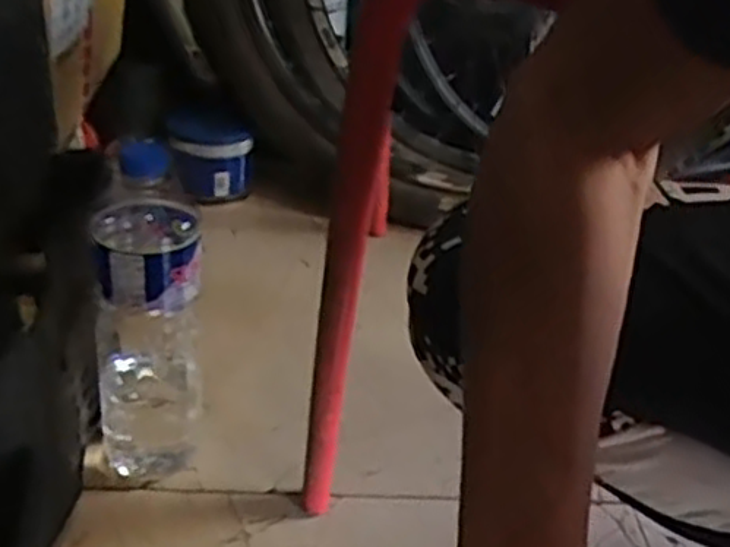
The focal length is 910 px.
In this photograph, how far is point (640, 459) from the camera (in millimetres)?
482

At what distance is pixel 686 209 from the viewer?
484mm

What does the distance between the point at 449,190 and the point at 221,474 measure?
499mm

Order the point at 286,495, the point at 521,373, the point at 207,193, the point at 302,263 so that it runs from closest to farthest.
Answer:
the point at 521,373
the point at 286,495
the point at 302,263
the point at 207,193

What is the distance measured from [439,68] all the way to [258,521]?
0.595 metres

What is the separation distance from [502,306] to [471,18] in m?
0.735

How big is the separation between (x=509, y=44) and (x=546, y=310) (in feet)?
2.703

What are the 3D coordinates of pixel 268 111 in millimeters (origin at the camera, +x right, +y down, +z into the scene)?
(-127, -212, 1198)

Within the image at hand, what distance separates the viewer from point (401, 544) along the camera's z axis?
69.6cm

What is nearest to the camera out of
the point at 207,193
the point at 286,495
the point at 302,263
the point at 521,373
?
the point at 521,373

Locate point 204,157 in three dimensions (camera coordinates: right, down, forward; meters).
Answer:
(-0.196, -0.141, 1.110)

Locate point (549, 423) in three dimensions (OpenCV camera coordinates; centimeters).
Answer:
(8.0, 6.5, 39.2)

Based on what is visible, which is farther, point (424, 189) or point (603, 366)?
point (424, 189)

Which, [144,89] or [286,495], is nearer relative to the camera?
[286,495]

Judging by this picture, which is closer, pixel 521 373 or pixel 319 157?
pixel 521 373

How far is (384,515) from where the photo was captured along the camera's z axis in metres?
0.722

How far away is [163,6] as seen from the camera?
1065 millimetres

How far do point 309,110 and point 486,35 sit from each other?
0.763 ft

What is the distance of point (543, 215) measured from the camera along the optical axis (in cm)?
39.2

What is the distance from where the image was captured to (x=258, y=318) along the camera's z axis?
0.936 meters

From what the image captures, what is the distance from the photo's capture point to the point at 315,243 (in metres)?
1.064

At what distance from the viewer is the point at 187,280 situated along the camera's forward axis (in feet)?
2.111

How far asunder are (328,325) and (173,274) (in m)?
0.113
